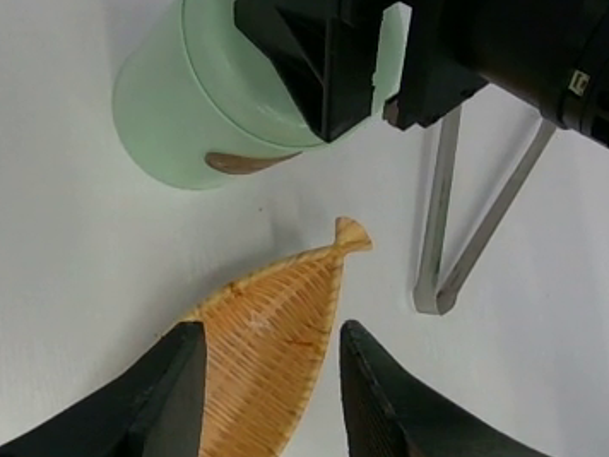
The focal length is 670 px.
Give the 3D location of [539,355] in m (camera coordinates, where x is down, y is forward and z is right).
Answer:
(0.108, 0.578, 0.200)

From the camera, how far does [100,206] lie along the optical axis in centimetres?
41.1

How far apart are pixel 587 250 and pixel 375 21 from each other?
0.476m

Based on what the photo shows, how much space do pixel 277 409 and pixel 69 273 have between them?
0.515 feet

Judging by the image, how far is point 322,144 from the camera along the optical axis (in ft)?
1.046

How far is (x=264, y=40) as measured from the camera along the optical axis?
27.5 cm

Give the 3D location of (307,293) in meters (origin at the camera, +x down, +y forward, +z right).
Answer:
(0.042, 0.436, 0.001)

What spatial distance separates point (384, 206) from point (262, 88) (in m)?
0.239

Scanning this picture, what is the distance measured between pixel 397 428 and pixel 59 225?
351mm

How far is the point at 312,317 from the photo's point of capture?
17.20 inches

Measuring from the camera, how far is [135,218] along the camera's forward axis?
0.421 meters

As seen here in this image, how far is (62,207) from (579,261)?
450 millimetres

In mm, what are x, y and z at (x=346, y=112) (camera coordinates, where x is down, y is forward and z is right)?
(-41, 237, 14)

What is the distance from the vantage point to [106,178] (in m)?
0.414

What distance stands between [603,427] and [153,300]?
42.9 cm

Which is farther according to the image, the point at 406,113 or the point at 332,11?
the point at 406,113

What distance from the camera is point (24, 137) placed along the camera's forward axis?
39.3cm

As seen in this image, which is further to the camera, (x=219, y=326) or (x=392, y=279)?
(x=392, y=279)

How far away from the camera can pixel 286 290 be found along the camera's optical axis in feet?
1.426

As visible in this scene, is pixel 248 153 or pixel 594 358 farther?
pixel 594 358

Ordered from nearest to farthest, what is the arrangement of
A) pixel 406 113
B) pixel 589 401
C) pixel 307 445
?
pixel 406 113 < pixel 307 445 < pixel 589 401

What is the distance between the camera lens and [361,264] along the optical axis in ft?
1.640

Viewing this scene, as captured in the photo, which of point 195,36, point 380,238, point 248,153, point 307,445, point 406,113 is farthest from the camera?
point 380,238
